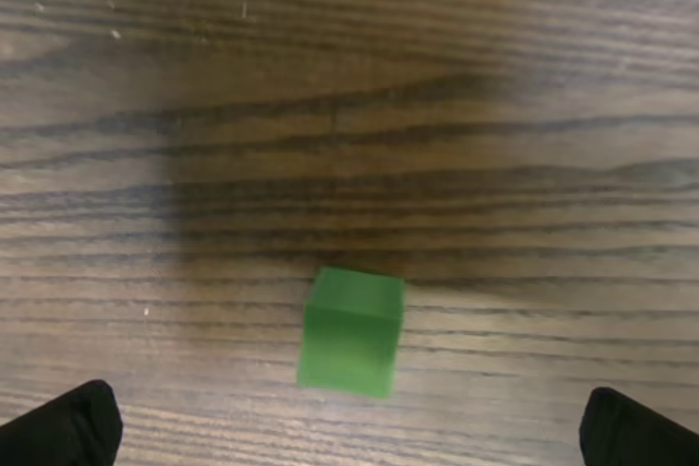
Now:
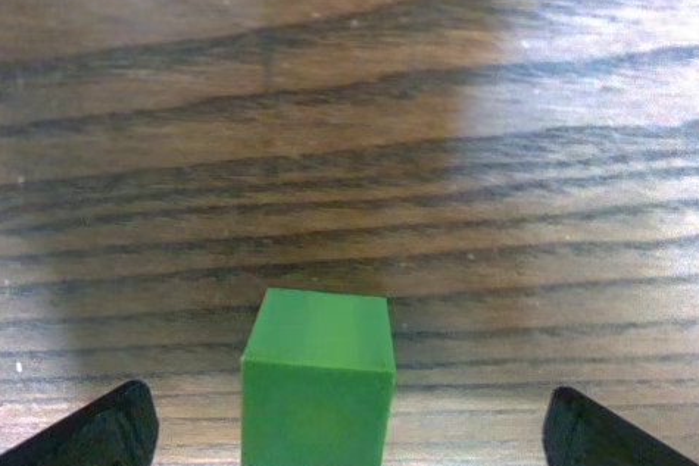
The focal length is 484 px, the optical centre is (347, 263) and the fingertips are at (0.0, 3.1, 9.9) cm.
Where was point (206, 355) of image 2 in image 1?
[274, 311]
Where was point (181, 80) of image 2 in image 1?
[277, 125]
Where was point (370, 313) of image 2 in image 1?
[389, 285]
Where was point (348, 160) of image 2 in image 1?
[383, 182]
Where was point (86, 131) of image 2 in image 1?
[214, 155]
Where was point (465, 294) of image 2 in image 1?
[460, 281]
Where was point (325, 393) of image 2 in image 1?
[356, 329]
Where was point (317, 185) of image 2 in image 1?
[361, 197]
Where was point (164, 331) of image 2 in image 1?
[248, 292]
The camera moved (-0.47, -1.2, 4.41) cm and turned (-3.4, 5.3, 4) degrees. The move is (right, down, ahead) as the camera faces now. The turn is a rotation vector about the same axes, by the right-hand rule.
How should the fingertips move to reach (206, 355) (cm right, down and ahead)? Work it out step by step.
In image 1: (274, 311)
Lens distortion: small
Corrected for the turn = (274, 311) rotated by (3.4, -5.3, -4) degrees = (230, 289)
Shift in y = 289 − 355 = -66 px
Pixels from centre = 289 − 263 = 26 px
Depth = (focal length × move down − pixels from centre × move ahead) ÷ shift = (484 × (-1.2) − 26 × 4.41) ÷ (-66) = (-580.8 − 114.66) ÷ (-66) = -695.46 ÷ (-66) = 10.5 cm
Right of the camera = (x − centre x) × depth ÷ focal length = (206 − 347) × 10.5 ÷ 484 = -3.1 cm
Down from the camera = (y − centre y) × depth ÷ focal length = (355 − 263) × 10.5 ÷ 484 = 2.0 cm
Offset = (right, down, depth) − fingertips = (-3.1, 2.0, 10.5) − (0.0, 3.1, 9.9) = (-3.1, -1.1, 0.6) cm
Between the fingers? maybe
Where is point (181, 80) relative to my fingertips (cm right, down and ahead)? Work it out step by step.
In image 1: (277, 125)
Lens distortion: small
Corrected for the turn = (277, 125) rotated by (3.4, -5.3, -4) degrees = (218, 97)
Shift in x = 218 − 181 = 37 px
Pixels from centre = 218 − 347 = -129 px
Depth = (focal length × move right − pixels from centre × move ahead) ÷ shift = (484 × (-0.47) − (-129) × 4.41) ÷ 37 = (-227.48 − (-568.89)) ÷ 37 = 341.41 ÷ 37 = 9.2 cm
Right of the camera = (x − centre x) × depth ÷ focal length = (181 − 347) × 9.2 ÷ 484 = -3.2 cm
Down from the camera = (y − centre y) × depth ÷ focal length = (80 − 263) × 9.2 ÷ 484 = -3.5 cm
Offset = (right, down, depth) − fingertips = (-3.2, -3.5, 9.2) − (0.0, 3.1, 9.9) = (-3.2, -6.6, -0.7) cm
Between the fingers? no
